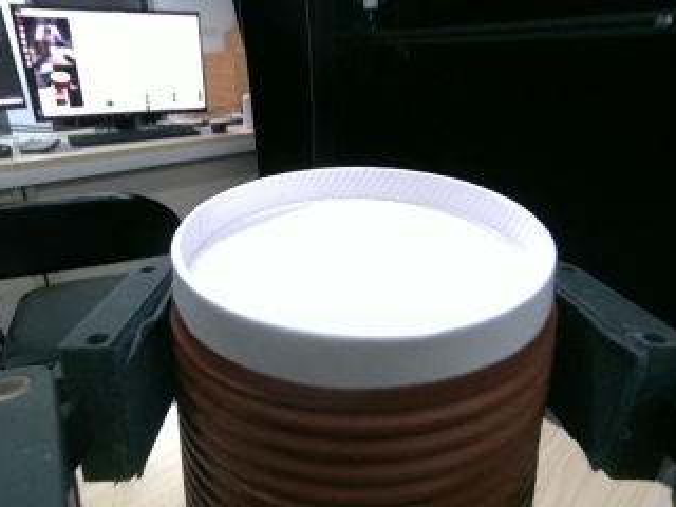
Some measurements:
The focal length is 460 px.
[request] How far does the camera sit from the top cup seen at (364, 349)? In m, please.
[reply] 0.058 metres.
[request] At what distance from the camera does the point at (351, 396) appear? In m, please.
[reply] 0.060 metres.
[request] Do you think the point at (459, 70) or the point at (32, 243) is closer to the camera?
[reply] The point at (32, 243).
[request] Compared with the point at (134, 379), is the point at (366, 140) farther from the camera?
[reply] Yes.
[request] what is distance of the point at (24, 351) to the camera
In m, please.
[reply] 0.933 metres.
